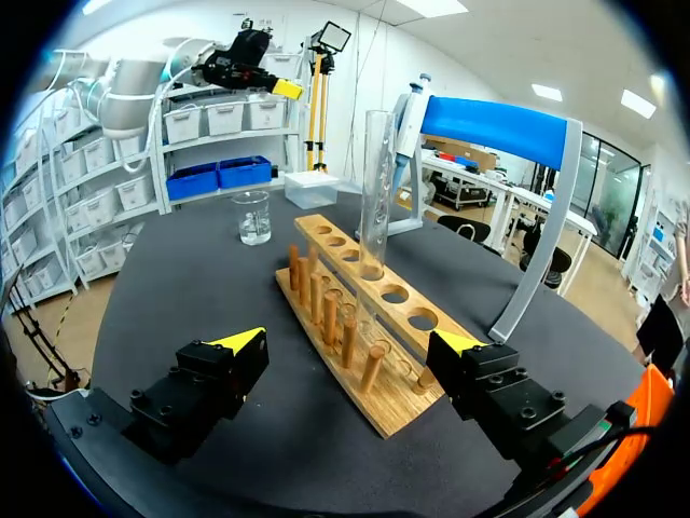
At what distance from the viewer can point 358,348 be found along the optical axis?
20.2 centimetres

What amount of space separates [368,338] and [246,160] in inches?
84.39

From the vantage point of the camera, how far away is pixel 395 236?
0.439 m

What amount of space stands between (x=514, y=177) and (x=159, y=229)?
6312 millimetres

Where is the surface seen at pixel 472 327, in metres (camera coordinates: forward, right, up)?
(0.241, 0.152, -0.093)

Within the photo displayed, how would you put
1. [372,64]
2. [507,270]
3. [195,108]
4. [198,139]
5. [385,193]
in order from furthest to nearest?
[372,64] > [198,139] > [195,108] > [507,270] > [385,193]

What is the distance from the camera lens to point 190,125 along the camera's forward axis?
1.102 metres

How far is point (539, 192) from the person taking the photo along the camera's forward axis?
6.899 feet

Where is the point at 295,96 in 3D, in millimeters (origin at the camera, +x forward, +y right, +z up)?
(278, -81, 233)

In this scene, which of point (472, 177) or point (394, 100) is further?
point (394, 100)

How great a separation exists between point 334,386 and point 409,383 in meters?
0.066

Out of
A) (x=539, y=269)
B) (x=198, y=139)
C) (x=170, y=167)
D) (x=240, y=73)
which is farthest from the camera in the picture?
(x=170, y=167)

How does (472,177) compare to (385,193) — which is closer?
(385,193)

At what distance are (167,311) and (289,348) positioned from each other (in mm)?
181

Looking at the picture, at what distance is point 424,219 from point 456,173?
1.484 metres

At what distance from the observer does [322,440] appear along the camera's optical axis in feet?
0.432

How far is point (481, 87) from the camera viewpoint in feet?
10.488

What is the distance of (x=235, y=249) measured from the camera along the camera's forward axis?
0.365 m

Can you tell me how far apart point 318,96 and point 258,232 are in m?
2.096

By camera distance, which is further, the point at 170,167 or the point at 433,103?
the point at 170,167

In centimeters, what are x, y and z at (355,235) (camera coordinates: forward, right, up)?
(43.2, 1.1, 3.1)

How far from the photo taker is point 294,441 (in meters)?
0.128

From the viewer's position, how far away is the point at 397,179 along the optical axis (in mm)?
326
